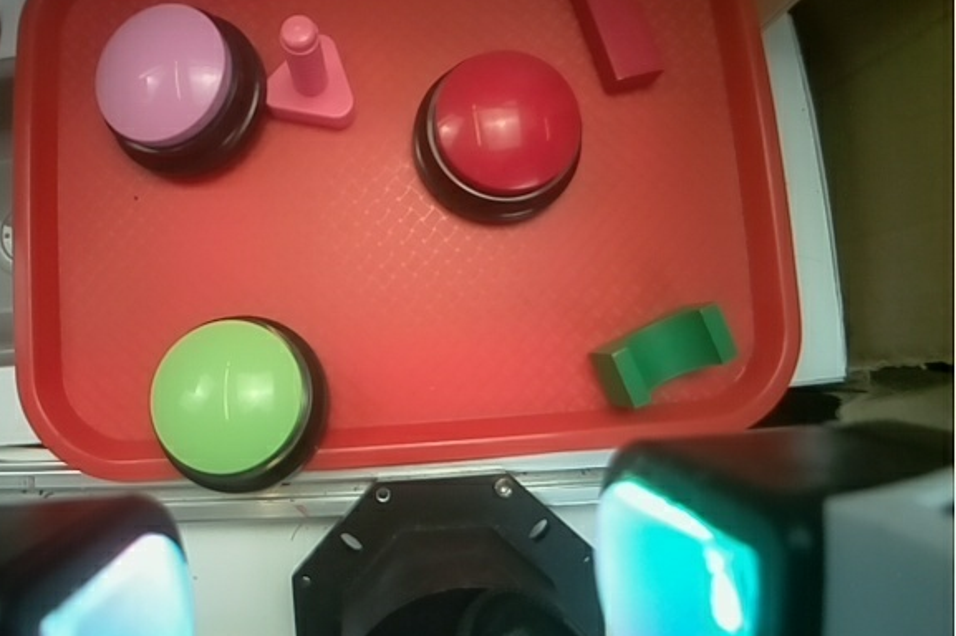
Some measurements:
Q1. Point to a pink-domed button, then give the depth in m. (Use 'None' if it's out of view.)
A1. (173, 81), 0.26 metres

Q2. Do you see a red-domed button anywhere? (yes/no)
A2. Yes.

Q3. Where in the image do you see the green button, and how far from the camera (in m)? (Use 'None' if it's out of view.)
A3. (231, 401), 0.23 metres

